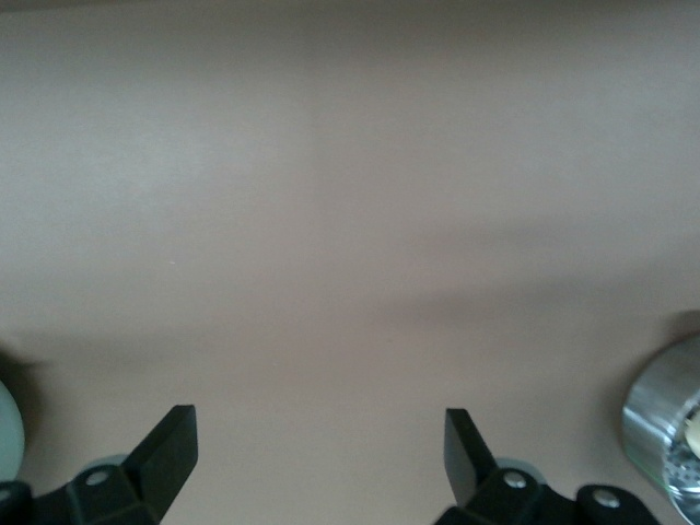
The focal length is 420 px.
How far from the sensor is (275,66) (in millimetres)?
459

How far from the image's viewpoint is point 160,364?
52.6 cm

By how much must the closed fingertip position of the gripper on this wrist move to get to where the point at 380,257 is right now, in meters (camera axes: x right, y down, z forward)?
(0.043, -0.068, 0.339)

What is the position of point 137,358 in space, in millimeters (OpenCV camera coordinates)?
(-268, 117, 524)

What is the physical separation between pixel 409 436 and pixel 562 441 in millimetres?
205

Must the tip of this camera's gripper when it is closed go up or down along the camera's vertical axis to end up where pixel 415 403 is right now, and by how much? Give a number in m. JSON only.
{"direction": "down", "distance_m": 0.118}

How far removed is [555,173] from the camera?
0.487 meters

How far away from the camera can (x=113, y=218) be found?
489 mm

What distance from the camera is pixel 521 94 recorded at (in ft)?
1.540

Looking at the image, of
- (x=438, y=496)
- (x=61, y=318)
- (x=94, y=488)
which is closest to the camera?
(x=94, y=488)

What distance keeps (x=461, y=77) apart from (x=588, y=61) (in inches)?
5.63

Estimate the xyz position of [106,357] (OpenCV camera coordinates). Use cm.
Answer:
(-30.7, 11.6, 52.3)

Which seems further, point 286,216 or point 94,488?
point 286,216

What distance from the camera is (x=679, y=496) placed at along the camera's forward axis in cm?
54.5

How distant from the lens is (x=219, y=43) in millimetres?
454

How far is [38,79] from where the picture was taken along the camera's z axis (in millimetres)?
458

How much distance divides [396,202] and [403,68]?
14.7 centimetres

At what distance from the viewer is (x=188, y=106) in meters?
0.466

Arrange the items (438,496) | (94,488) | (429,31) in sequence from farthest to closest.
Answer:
(438,496), (429,31), (94,488)

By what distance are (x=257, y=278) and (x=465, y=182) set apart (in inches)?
10.57

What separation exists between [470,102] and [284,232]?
0.256 m

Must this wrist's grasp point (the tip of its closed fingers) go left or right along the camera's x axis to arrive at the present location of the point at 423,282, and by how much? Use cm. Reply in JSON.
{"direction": "right", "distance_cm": 9.6}

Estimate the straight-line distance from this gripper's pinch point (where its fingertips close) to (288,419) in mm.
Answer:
411

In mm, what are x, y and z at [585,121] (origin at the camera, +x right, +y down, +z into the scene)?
(264, -162, 476)

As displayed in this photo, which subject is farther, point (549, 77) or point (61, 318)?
point (61, 318)

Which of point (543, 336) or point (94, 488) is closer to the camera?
point (94, 488)

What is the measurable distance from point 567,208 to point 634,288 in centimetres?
13.7
